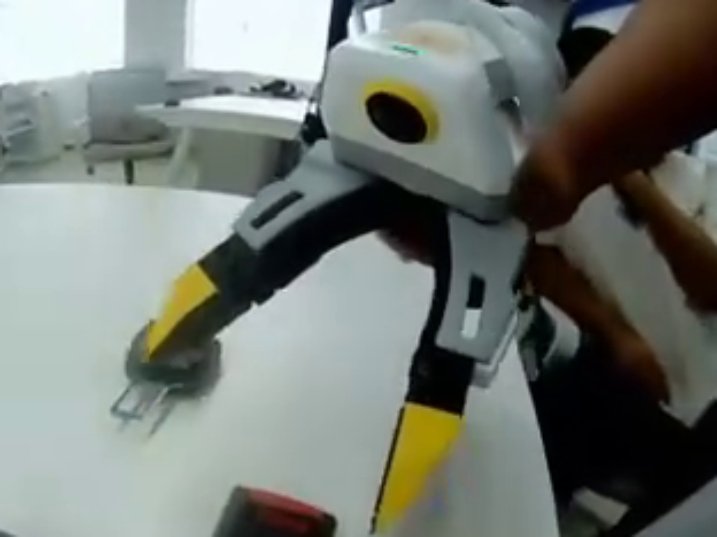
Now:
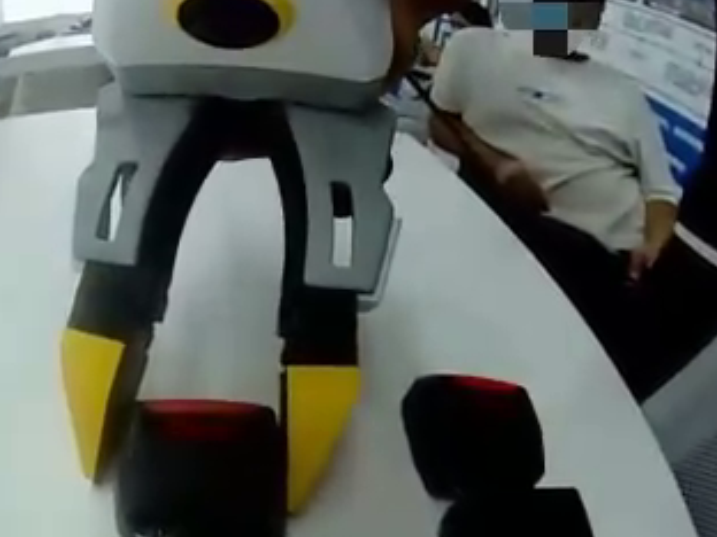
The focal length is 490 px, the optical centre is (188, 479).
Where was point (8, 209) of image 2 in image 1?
[66, 282]
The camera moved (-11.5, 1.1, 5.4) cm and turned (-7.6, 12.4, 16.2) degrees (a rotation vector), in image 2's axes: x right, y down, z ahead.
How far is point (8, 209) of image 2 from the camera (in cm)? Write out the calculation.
In image 1: (66, 282)
Lens distortion: too large to triangulate
Depth ≈ 28.4 cm
